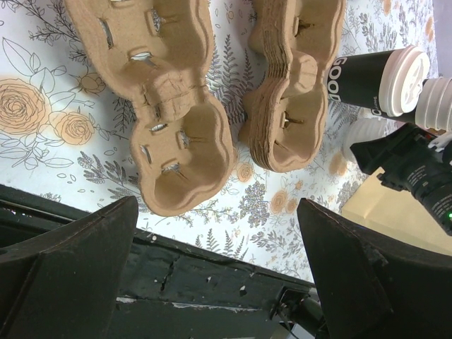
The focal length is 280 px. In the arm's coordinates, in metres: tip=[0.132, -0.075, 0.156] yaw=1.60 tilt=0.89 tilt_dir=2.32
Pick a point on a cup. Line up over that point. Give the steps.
Cup: pixel (382, 81)
Spot straight below the gripper: (134, 163)
Gap right in the image ≈ 0.314 m
Gap up in the image ≈ 0.059 m
Image right, in the arm's axes = (cos(yaw), sin(yaw)) = (cos(1.60), sin(1.60)) = (-0.029, 1.000)
Image up, in the arm's axes = (-sin(yaw), cos(yaw)) = (-1.000, -0.029)
Move = gap right × image right + gap up × image up = 0.314 × (-0.029, 1.000) + 0.059 × (-1.000, -0.029) = (-0.068, 0.312) m
Target = tip + move = (0.132, -0.075) + (-0.068, 0.312) = (0.064, 0.237) m
Length of the move = √((-0.068)² + 0.312²) = 0.319 m
Lined up before the move (within 0.02 m)? 0.319 ≥ 0.02, so no
